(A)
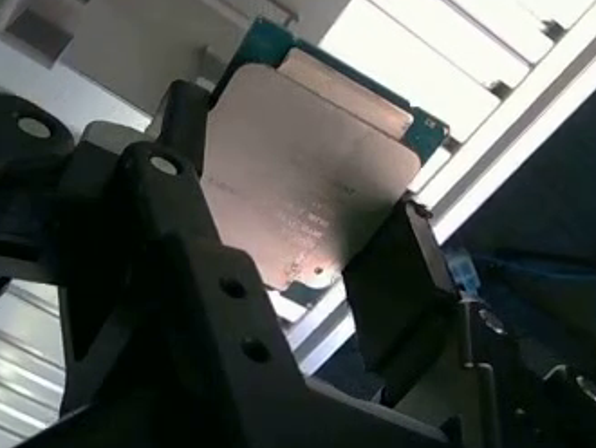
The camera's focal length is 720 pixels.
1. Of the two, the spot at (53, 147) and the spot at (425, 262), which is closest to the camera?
The spot at (53, 147).
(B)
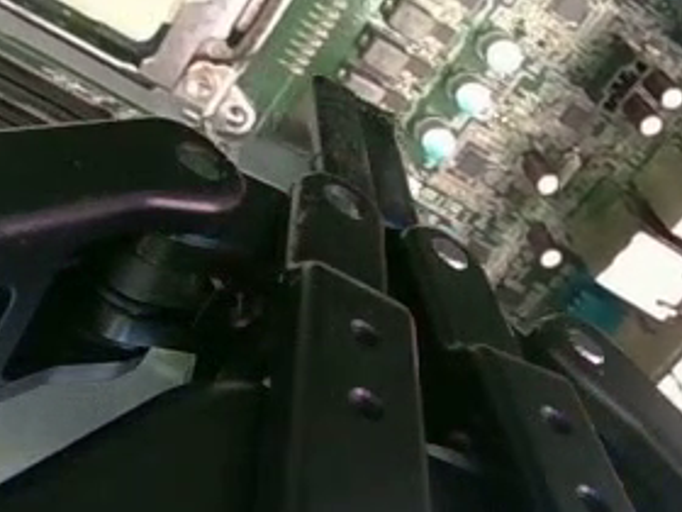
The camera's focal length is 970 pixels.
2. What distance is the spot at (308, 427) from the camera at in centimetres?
7.8 centimetres.
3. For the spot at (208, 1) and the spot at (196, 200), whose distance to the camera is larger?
The spot at (208, 1).
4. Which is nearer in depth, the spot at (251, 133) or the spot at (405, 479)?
The spot at (405, 479).
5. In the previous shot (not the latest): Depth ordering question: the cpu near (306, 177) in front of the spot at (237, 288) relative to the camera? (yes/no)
No.
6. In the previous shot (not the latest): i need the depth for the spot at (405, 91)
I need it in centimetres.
39.5 centimetres.
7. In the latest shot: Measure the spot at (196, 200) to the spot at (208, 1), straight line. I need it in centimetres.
12.5 centimetres.
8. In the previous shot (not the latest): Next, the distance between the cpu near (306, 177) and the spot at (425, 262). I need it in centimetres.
2.9 centimetres.
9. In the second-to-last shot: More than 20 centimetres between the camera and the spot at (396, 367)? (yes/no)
No.
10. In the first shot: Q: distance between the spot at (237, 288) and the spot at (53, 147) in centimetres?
3.7 centimetres.
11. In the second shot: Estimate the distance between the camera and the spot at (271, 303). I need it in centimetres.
10.3 centimetres.
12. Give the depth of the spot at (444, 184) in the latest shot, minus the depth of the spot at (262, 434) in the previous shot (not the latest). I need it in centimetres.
19.0 centimetres.
